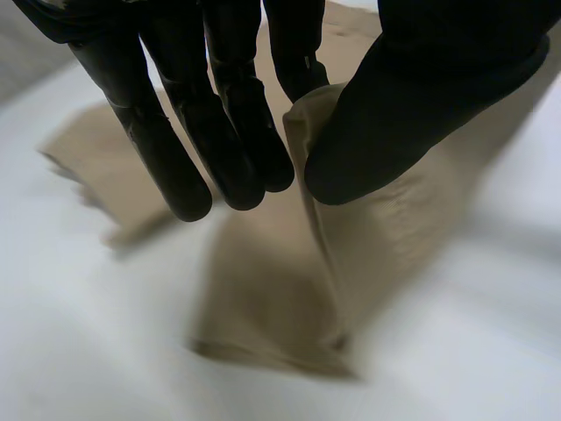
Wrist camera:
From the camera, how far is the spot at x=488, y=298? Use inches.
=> 12.3 in
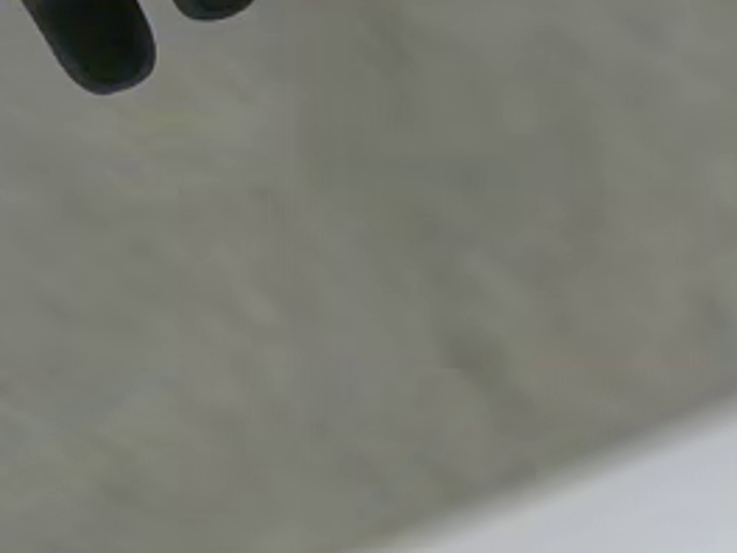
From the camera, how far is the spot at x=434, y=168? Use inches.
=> 28.7 in
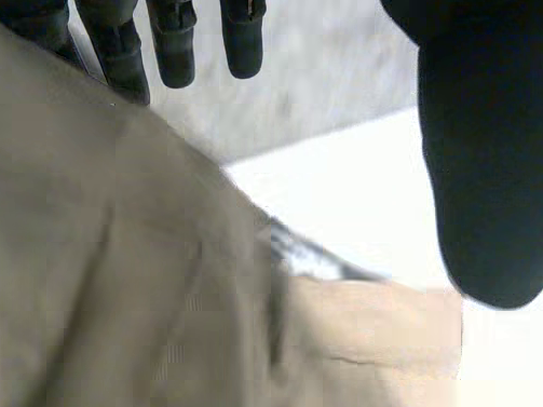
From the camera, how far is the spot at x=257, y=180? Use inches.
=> 24.3 in
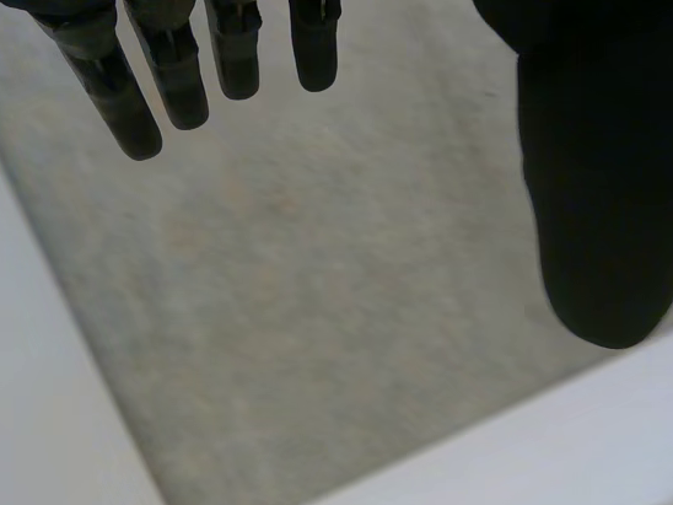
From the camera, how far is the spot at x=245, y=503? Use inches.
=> 26.4 in
